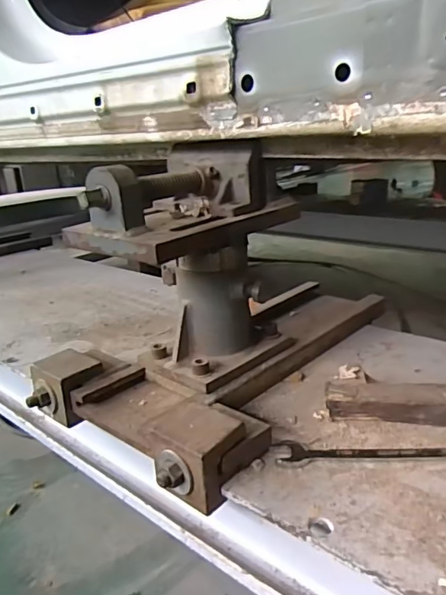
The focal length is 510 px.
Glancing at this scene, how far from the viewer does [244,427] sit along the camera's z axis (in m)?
0.548

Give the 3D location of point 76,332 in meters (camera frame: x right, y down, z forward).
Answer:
(-0.291, 0.069, 0.991)

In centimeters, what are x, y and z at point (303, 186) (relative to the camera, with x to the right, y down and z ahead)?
(43.3, -59.6, 276.1)

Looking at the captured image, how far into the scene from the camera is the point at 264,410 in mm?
674

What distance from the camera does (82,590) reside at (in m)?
1.065

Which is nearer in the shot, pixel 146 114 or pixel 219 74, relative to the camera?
pixel 219 74

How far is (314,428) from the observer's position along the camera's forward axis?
0.626 meters

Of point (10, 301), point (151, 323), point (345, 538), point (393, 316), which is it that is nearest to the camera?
point (345, 538)

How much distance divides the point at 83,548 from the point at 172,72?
42.90 inches

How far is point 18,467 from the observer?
1.520 meters

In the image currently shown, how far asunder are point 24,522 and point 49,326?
0.629 m

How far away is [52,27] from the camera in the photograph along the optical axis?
0.896 meters

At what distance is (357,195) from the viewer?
224.7 cm

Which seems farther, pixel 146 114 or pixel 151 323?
pixel 151 323

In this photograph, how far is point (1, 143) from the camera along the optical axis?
1011 mm

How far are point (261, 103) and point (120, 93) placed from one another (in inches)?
9.49

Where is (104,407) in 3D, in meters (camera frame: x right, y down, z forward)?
(-0.163, 0.152, 0.685)

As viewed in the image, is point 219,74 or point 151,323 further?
point 151,323

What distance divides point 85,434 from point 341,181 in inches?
88.31

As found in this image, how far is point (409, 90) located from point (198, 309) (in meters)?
0.372

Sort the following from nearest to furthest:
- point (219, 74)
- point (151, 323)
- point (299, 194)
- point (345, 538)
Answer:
point (345, 538) < point (219, 74) < point (151, 323) < point (299, 194)

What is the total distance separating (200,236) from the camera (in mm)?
578

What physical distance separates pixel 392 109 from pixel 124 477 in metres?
0.592
